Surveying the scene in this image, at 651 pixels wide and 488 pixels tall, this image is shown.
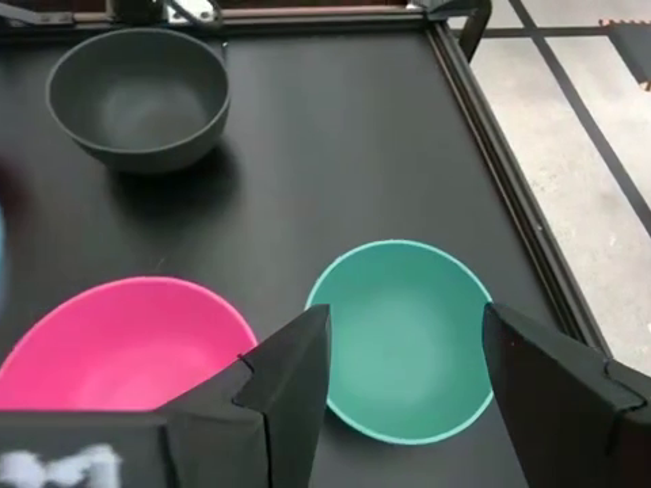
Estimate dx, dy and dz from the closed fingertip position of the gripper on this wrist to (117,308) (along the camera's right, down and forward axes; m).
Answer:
(-0.155, 0.023, 0.190)

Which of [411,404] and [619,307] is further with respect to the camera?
[619,307]

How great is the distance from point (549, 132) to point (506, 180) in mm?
1439

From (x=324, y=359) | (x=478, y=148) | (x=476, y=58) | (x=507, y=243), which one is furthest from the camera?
(x=476, y=58)

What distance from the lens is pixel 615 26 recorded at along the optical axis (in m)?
2.046

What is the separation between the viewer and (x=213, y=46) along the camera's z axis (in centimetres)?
52.8

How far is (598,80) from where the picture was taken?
184.0cm

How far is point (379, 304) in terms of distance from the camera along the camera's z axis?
36.9cm

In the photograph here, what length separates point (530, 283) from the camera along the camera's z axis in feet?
1.368

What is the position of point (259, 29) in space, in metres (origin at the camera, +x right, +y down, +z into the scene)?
(-0.079, -0.262, 0.541)

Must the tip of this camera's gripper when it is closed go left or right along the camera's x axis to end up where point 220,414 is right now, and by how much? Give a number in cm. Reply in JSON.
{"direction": "left", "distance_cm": 3.4}

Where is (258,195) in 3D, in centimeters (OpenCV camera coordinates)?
(-6.5, -4.7, 43.8)

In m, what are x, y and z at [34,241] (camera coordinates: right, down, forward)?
(-0.249, -0.002, 0.397)

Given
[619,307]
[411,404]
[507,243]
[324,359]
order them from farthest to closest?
1. [619,307]
2. [507,243]
3. [411,404]
4. [324,359]

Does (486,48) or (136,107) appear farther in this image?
(486,48)

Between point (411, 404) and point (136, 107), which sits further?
point (136, 107)

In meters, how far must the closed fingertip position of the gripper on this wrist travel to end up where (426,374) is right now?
0.260

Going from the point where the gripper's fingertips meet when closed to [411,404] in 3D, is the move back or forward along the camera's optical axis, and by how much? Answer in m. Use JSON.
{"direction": "forward", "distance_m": 0.218}

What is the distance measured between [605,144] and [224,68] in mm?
1761

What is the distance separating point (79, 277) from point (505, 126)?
163.1cm

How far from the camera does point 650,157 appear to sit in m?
1.649

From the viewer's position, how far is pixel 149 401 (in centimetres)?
30.8

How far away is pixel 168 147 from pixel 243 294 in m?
0.136

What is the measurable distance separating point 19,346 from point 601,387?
30.2 centimetres

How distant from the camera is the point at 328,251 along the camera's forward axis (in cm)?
41.4

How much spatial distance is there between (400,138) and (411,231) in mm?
119

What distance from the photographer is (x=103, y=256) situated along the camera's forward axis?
1.296 ft
